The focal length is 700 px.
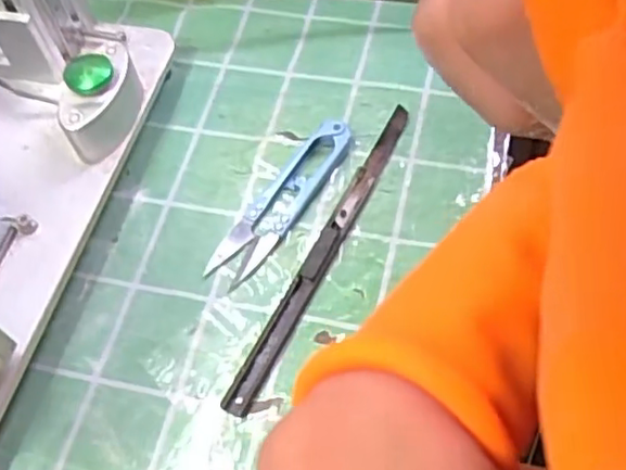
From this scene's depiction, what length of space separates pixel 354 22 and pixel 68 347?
9.52 inches

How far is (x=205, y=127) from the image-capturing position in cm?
37.9

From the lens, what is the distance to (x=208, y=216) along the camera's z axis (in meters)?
0.348

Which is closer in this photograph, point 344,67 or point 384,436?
point 384,436

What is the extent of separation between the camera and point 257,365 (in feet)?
0.985

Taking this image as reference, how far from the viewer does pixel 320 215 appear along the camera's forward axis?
34.5 centimetres

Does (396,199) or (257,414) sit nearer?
(257,414)

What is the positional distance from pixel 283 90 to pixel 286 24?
5.3 centimetres

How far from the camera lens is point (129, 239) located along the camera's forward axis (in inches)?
13.59

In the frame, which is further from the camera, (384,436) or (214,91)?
(214,91)

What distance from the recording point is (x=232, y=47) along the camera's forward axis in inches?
16.17

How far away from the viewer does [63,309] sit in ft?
1.075

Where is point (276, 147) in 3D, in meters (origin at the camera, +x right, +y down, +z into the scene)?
(-0.019, -0.046, 0.366)

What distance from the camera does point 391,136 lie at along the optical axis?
36.0cm

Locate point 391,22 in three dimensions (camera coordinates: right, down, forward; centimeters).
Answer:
(4.5, -12.2, 40.7)

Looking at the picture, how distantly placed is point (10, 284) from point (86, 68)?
10.6 centimetres

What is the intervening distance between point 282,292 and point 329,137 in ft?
0.290

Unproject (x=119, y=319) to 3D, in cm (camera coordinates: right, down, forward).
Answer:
(-8.9, 3.9, 32.1)

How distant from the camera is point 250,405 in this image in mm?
292

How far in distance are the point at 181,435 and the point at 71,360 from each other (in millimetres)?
65

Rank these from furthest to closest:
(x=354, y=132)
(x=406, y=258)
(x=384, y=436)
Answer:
(x=354, y=132)
(x=406, y=258)
(x=384, y=436)

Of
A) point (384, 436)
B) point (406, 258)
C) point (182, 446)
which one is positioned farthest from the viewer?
point (406, 258)

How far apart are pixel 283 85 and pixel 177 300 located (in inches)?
5.49
